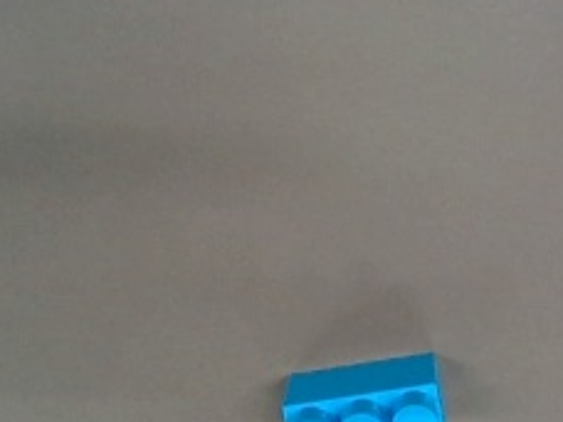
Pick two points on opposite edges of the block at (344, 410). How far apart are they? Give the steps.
Real size ~ 9.7 cm
Endpoints: (285, 420), (441, 396)
Size in pixels = sqrt((441 - 285)**2 + (420 - 396)**2) = 158 px
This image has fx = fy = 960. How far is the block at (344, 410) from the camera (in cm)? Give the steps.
Depth = focal length * real size / size in pixels = 960 * 9.7 / 158 = 58.9 cm
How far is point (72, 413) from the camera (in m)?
0.631
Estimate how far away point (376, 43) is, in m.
0.561
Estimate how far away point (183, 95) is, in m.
0.571
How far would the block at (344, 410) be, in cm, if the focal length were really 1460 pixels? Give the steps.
Depth = focal length * real size / size in pixels = 1460 * 9.7 / 158 = 89.6 cm
